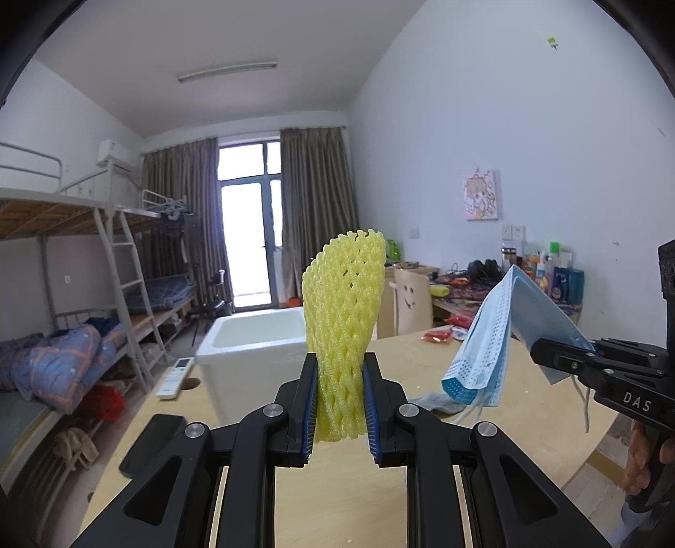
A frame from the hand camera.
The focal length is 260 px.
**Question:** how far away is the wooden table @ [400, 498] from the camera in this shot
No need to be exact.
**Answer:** 228 mm

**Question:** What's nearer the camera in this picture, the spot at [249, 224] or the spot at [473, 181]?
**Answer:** the spot at [473, 181]

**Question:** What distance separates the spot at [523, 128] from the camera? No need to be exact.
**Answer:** 876 mm

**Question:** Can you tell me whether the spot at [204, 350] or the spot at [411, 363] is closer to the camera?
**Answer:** the spot at [204, 350]

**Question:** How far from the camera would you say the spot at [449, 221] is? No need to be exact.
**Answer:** 1726 mm

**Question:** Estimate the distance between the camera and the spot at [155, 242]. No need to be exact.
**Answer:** 3169 mm

